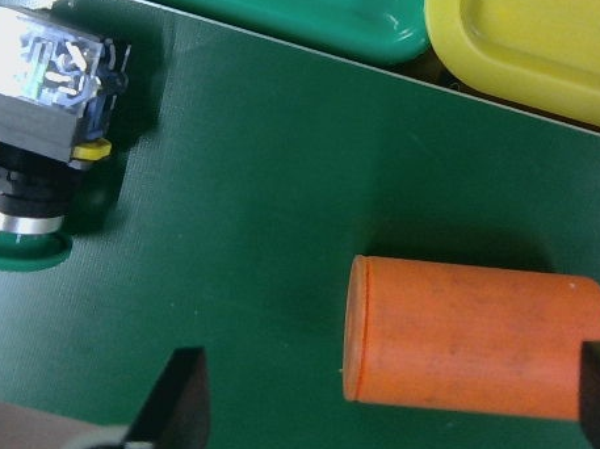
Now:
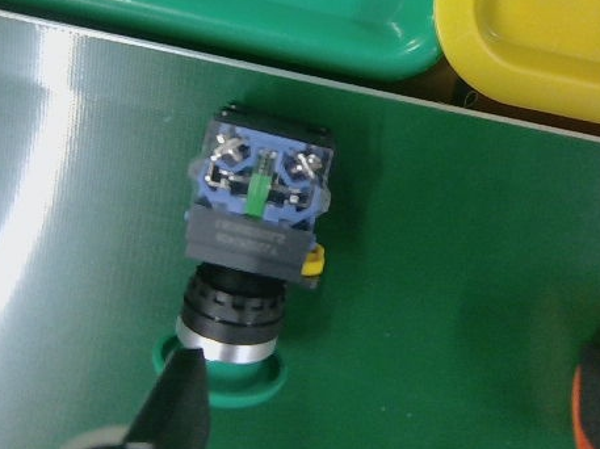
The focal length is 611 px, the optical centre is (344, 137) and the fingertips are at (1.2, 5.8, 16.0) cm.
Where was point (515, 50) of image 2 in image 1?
[496, 48]
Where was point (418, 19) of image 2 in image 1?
[410, 12]
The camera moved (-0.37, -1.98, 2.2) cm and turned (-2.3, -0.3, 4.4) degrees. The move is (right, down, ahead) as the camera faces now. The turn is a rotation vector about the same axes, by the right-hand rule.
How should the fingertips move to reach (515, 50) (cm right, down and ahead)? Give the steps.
Match in image 1: (496, 48)
Lens distortion: small
With the camera's turn undone = (496, 48) rotated by (2.3, 0.3, -4.4) degrees = (492, 11)
Parallax in y = 11 − 50 = -39 px
Pixels from centre = 11 − 137 = -126 px
Depth = (focal length × move down − pixels from centre × move ahead) ÷ parallax = (611 × (-1.98) − (-126) × 2.2) ÷ (-39) = (-1209.78 − (-277.2)) ÷ (-39) = -932.58 ÷ (-39) = 23.9 cm
Right of the camera = (x − centre x) × depth ÷ focal length = (515 − 344) × 23.9 ÷ 611 = 6.7 cm
Down from the camera = (y − centre y) × depth ÷ focal length = (50 − 137) × 23.9 ÷ 611 = -3.4 cm
From the fingertips = (right, down, depth) − fingertips = (6.7, -3.4, 23.9) − (1.2, 5.8, 16.0) = (5.5, -9.2, 7.9) cm
Would the fingertips close on that exact spot? no
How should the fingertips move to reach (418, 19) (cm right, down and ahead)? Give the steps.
Match in image 1: (410, 12)
Lens distortion: small
With the camera's turn undone = (410, 12) rotated by (2.3, 0.3, -4.4) degrees = (403, -19)
Parallax in y = -19 − 19 = -38 px
Pixels from centre = -19 − 137 = -156 px
Depth = (focal length × move down − pixels from centre × move ahead) ÷ parallax = (611 × (-1.98) − (-156) × 2.2) ÷ (-38) = (-1209.78 − (-343.2)) ÷ (-38) = -866.58 ÷ (-38) = 22.8 cm
Right of the camera = (x − centre x) × depth ÷ focal length = (418 − 344) × 22.8 ÷ 611 = 2.8 cm
Down from the camera = (y − centre y) × depth ÷ focal length = (19 − 137) × 22.8 ÷ 611 = -4.4 cm
From the fingertips = (right, down, depth) − fingertips = (2.8, -4.4, 22.8) − (1.2, 5.8, 16.0) = (1.6, -10.2, 6.8) cm
Would the fingertips close on that exact spot? no
